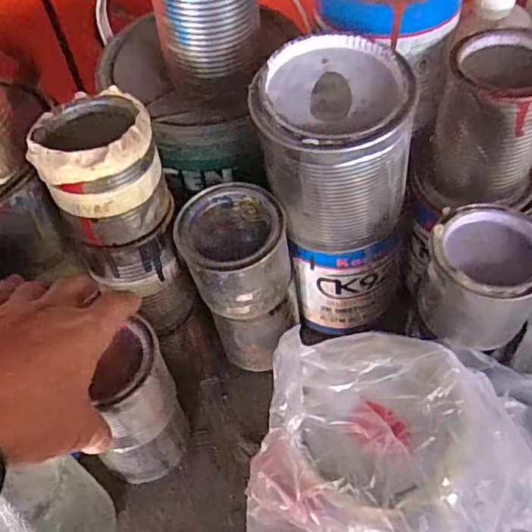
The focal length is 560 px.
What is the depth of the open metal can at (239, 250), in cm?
40.0
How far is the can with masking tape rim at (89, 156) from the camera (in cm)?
35.9
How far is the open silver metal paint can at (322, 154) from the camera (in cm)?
37.4
